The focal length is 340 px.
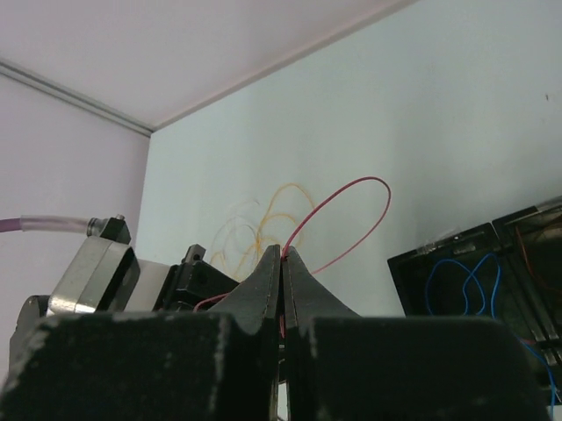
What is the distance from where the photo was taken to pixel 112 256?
176mm

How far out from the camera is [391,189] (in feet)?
1.689

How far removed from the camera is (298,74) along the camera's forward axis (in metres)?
0.700

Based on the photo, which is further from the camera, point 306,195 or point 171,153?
point 171,153

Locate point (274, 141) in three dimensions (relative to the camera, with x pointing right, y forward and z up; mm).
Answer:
(-21, 696, 144)

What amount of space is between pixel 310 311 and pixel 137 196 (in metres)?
1.036

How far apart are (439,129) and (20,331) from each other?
1.699ft

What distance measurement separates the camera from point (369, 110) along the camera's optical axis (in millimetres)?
571

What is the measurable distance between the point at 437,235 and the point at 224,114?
575 mm

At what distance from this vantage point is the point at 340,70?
0.632m

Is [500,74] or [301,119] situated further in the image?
[301,119]

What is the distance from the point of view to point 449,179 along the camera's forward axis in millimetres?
465

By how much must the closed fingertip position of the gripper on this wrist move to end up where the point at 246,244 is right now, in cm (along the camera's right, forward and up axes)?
(-7.5, 52.8, -4.5)

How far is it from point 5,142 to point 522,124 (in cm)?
100.1

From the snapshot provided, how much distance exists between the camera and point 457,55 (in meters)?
0.498

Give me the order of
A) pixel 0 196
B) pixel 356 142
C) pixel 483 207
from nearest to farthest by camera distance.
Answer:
pixel 483 207 < pixel 356 142 < pixel 0 196

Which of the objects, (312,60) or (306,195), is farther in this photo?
(312,60)

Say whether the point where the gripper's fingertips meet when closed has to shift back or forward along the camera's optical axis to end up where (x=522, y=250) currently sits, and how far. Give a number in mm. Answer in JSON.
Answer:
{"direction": "forward", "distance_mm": 183}

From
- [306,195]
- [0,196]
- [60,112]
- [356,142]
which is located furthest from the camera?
[60,112]

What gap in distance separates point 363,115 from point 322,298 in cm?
53.6

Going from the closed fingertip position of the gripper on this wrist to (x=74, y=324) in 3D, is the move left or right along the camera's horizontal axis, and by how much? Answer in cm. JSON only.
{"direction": "left", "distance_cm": 2.0}

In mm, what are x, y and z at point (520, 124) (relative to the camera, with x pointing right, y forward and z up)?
(296, 426, 111)

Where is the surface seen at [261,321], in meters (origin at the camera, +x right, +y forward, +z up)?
(-0.005, 0.070, -0.022)

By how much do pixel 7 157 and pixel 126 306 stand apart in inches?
31.95

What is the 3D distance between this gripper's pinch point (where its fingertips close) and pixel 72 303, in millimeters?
103

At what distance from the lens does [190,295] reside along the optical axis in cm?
20.8

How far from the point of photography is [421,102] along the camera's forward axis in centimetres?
51.6
